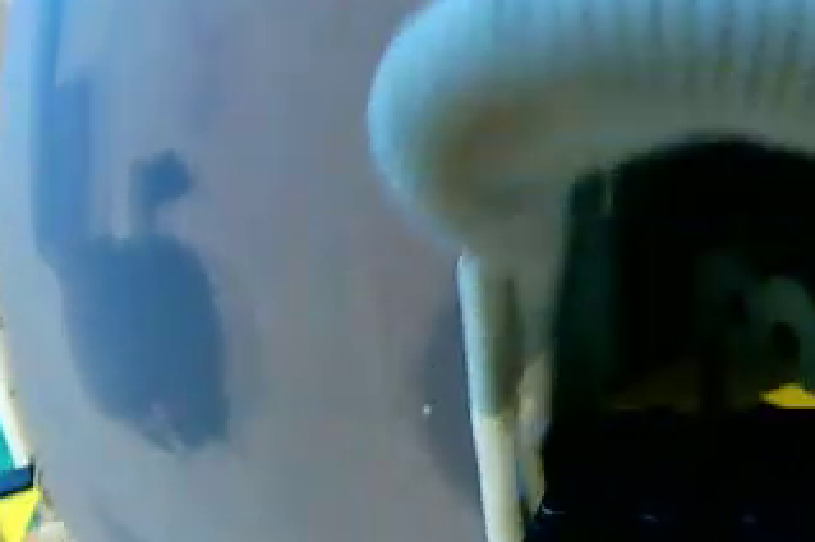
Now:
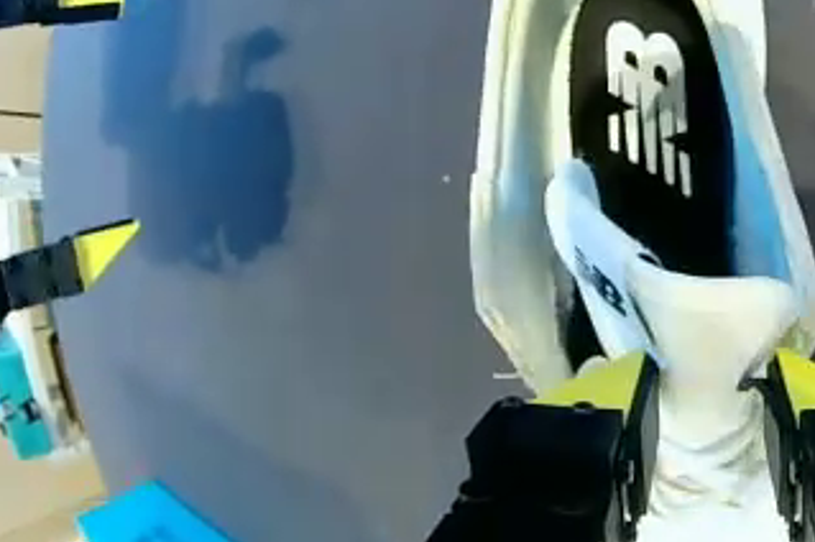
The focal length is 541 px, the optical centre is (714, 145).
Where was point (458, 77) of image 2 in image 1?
[420, 267]
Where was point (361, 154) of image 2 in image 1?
[302, 358]
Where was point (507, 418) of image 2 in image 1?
on the gripper
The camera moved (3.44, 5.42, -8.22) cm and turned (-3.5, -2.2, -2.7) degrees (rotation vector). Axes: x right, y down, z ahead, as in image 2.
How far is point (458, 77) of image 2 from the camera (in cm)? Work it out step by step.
Match in image 1: (420, 267)
Lens distortion: too large to triangulate
Depth by eye ≈ 22.8 cm
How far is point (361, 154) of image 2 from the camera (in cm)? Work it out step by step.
Match in image 1: (302, 358)
Lens distortion: too large to triangulate
Depth by eye ≈ 22.8 cm
